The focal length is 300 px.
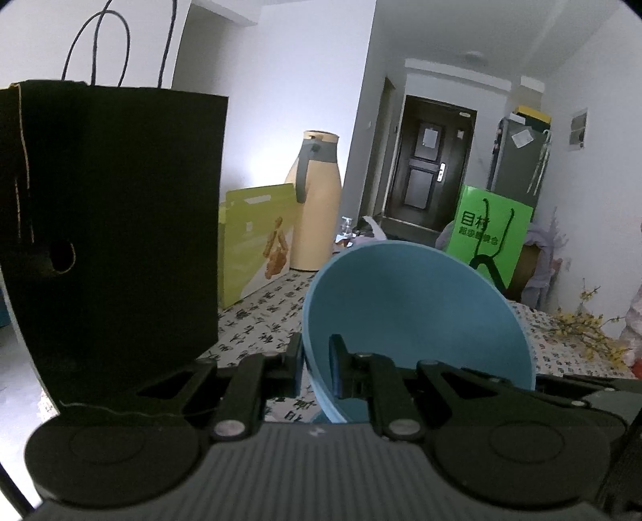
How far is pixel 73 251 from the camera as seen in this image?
172mm

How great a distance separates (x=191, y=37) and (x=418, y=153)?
405.9 centimetres

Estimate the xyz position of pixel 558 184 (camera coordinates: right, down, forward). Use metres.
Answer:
(2.221, -0.758, 2.031)

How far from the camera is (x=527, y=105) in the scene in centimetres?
276.0

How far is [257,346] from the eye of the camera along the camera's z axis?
429 millimetres

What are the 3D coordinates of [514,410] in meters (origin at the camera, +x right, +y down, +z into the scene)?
(0.050, 0.037, 0.058)

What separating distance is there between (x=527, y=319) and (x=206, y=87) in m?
4.110

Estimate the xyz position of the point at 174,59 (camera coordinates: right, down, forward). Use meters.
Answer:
(-1.331, -1.926, 2.041)

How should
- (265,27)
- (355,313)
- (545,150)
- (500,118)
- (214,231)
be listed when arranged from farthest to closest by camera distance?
(500,118), (265,27), (545,150), (214,231), (355,313)

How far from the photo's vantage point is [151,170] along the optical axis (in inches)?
9.31

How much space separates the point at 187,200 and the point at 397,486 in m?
0.312

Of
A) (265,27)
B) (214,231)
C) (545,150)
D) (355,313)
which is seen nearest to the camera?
(355,313)

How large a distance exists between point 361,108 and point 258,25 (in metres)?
1.711

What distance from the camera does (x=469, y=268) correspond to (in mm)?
202

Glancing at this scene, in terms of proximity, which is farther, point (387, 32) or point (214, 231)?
point (387, 32)

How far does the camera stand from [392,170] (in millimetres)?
4826

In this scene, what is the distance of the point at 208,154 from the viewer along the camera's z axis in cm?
29.6

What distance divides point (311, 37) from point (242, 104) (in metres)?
1.141

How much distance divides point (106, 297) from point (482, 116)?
5.303 m

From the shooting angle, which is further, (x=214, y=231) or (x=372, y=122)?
(x=372, y=122)

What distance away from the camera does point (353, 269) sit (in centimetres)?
20.0

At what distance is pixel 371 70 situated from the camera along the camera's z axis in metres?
2.631

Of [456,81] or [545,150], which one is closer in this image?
[545,150]
